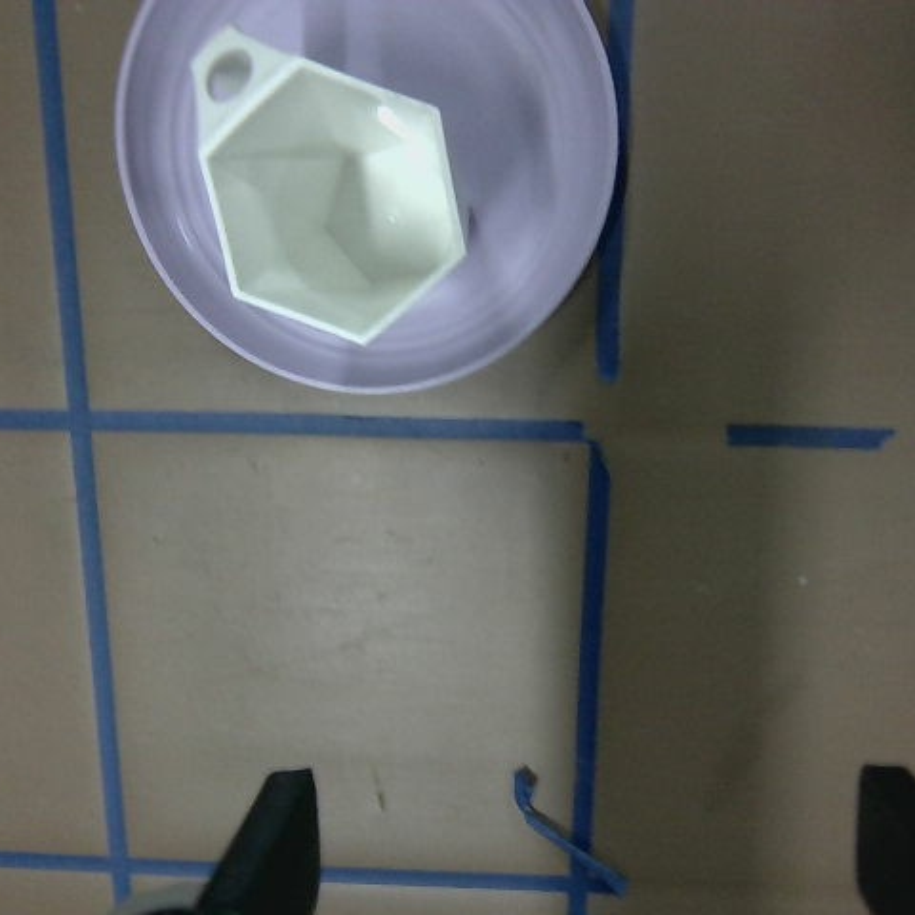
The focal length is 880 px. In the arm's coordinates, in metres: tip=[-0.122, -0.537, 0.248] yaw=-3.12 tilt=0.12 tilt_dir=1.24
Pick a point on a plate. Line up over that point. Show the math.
Plate: pixel (528, 248)
Going straight down, the gripper lands at: (574, 466)
Gap right in the image ≈ -0.020 m
Gap up in the image ≈ 0.096 m
Image right, in the arm's axes = (cos(yaw), sin(yaw)) = (cos(-3.12), sin(-3.12)) = (-1.000, -0.022)
Image up, in the arm's axes = (-sin(yaw), cos(yaw)) = (0.022, -1.000)
Move = gap right × image right + gap up × image up = -0.020 × (-1.000, -0.022) + 0.096 × (0.022, -1.000) = (0.022, -0.096) m
New position = tip + move = (-0.122, -0.537) + (0.022, -0.096) = (-0.100, -0.633) m
Length of the move = √(0.022² + (-0.096)²) = 0.098 m
Lined up already (within 0.02 m)? 0.098 ≥ 0.02, so no
